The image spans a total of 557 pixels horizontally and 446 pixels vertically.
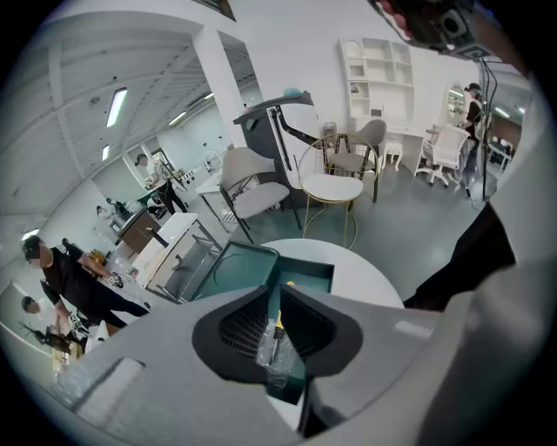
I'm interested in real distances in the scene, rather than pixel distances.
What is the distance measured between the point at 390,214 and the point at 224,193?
4.916 ft

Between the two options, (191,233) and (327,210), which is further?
(327,210)

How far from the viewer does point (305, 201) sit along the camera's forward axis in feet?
4.59

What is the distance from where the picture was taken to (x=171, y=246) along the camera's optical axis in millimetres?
825

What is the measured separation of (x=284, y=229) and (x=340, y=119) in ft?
6.58

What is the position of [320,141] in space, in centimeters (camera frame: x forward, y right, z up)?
(97.4, 38.2, 66.6)

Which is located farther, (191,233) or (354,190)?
(191,233)

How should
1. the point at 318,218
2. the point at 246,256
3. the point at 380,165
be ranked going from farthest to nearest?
the point at 380,165 → the point at 318,218 → the point at 246,256

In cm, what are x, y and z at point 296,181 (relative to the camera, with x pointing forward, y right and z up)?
(125.4, 20.7, 38.5)

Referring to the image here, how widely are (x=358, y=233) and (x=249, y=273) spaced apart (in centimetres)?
111.2

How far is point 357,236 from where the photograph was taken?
1020mm

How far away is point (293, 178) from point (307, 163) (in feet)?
0.66

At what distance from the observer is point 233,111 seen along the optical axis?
1264mm

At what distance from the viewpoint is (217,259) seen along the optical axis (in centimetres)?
28.4

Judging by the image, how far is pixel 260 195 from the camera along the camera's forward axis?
103.7 cm

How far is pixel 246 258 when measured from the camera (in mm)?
276

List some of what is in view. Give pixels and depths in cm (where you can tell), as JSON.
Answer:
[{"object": "screwdriver", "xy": [276, 338]}, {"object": "drawer", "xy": [306, 277], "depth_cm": 28.4}]

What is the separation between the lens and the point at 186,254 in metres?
1.24
